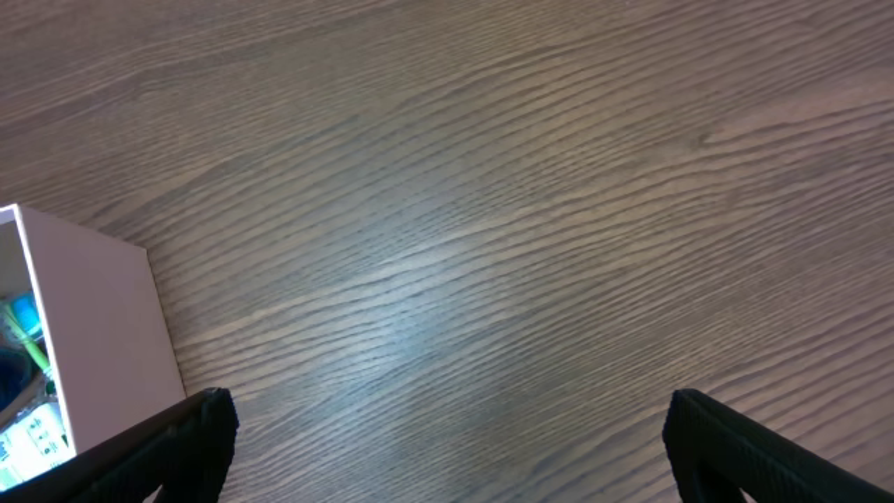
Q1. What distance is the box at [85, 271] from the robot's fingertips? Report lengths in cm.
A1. 26.1 centimetres.

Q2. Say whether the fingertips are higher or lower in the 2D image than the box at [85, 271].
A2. Lower.

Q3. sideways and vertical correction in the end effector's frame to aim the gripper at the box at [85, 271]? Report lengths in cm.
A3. Left by 20.5 centimetres / down by 4.7 centimetres.

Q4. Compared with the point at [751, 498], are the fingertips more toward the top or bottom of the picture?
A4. Top.

